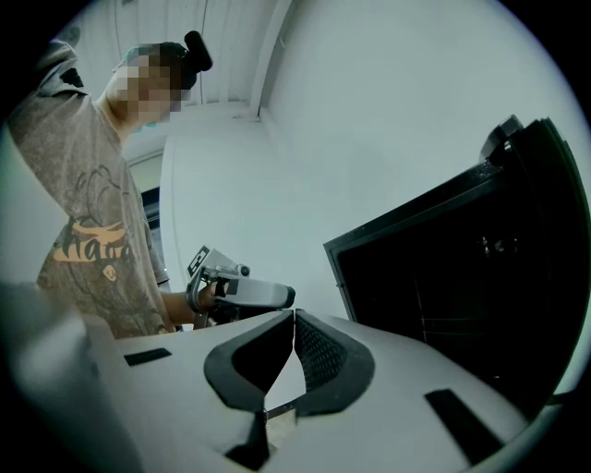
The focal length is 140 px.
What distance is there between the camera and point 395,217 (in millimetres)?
172

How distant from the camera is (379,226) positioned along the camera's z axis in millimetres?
197

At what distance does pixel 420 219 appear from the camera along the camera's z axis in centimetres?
14.2
